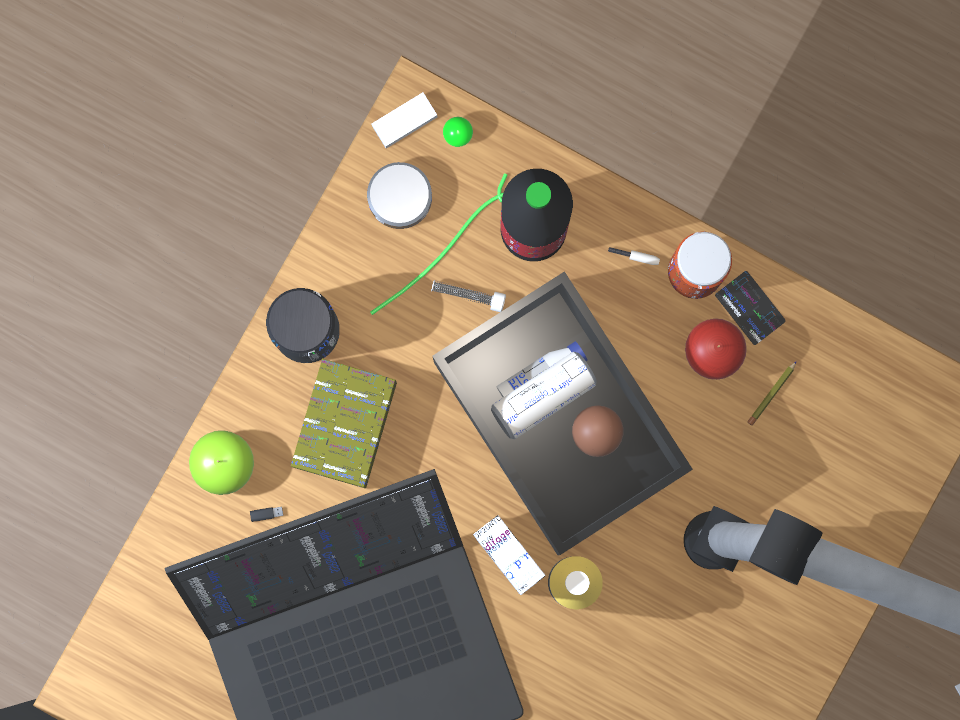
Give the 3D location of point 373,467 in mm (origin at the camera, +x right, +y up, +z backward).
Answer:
(-140, -141, -3392)

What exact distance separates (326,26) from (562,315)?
1023 millimetres

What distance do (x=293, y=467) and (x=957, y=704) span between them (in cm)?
133.3

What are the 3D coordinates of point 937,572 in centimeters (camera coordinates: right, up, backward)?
(73.6, -34.2, -415.6)

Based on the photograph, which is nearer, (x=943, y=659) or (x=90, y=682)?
(x=90, y=682)

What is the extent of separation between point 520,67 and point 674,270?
1.001 metres

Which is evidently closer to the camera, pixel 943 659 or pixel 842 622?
pixel 842 622

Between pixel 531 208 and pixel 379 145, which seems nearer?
pixel 531 208

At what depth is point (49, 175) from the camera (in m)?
4.210

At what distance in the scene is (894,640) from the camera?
13.605ft

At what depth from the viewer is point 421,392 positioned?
133.85 inches

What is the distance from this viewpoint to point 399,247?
11.205ft

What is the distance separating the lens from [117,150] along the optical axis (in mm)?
4213

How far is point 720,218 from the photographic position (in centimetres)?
420.2

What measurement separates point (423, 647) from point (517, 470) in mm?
261

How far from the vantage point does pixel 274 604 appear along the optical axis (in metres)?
3.337

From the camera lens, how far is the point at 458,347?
328.4cm
